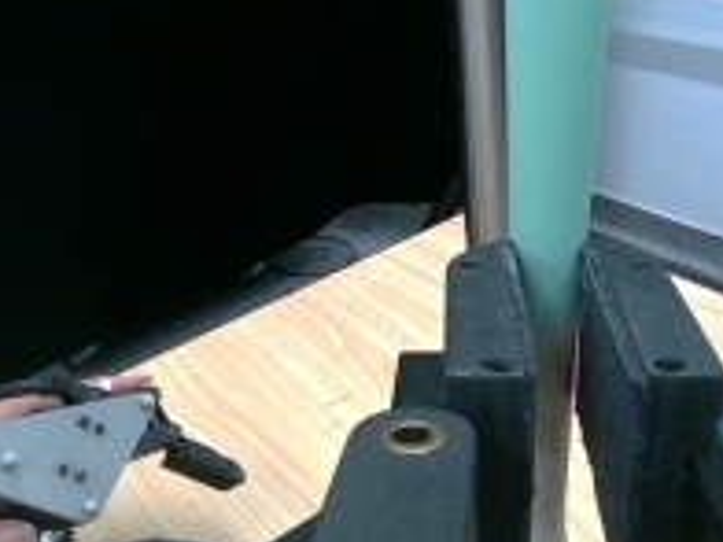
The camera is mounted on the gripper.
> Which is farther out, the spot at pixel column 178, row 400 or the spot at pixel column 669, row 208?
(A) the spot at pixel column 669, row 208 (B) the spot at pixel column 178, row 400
(A) the spot at pixel column 669, row 208
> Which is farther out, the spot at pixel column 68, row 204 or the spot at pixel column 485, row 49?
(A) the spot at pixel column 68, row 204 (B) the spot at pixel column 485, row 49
(A) the spot at pixel column 68, row 204
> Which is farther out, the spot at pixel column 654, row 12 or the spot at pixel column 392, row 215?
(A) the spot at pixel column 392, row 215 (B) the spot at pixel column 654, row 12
(A) the spot at pixel column 392, row 215
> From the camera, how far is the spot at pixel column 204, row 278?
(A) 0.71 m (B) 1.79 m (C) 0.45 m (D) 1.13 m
(B) 1.79 m
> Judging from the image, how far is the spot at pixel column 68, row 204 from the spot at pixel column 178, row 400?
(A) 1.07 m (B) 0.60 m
(A) 1.07 m
